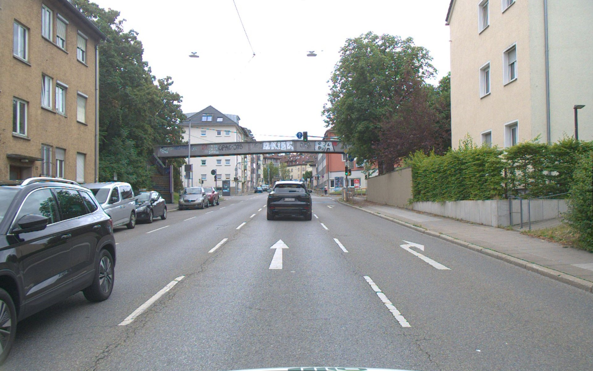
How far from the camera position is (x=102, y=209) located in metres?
7.11

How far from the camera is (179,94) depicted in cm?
6124

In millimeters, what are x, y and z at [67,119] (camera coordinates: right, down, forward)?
(-10865, -2783, 23204)

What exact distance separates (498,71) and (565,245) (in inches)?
464

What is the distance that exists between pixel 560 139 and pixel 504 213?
16.3 feet

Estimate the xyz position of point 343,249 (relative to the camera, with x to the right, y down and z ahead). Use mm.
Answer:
(1001, 1520, 11841)

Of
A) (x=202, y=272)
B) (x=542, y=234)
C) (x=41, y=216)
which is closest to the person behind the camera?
(x=41, y=216)

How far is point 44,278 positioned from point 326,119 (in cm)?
4003

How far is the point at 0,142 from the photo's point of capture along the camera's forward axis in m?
17.7

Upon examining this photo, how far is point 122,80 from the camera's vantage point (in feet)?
107

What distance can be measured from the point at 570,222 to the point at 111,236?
954 centimetres

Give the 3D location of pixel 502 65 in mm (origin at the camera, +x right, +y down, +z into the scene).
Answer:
(8451, -4663, 20936)

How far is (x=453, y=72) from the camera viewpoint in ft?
89.7

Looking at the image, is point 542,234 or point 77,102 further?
point 77,102

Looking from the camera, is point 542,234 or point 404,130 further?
point 404,130

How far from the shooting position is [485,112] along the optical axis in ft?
75.0

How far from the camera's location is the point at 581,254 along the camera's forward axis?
9.92 metres

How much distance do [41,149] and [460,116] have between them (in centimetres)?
2004

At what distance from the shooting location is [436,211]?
74.4 feet

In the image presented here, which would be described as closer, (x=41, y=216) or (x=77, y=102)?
(x=41, y=216)

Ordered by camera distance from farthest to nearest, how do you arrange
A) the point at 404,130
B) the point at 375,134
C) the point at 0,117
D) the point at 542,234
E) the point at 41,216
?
1. the point at 375,134
2. the point at 404,130
3. the point at 0,117
4. the point at 542,234
5. the point at 41,216

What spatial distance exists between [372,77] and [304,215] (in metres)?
18.0

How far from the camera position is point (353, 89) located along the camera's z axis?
121 ft
